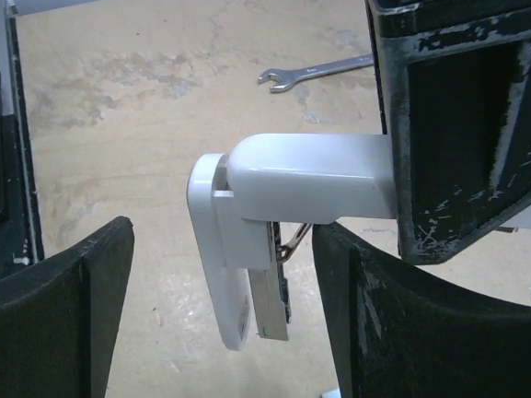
How far forward of the tool tip is the wrench, along the tool axis?

256 mm

State whether the wrench appears left or right of the gripper.

Right

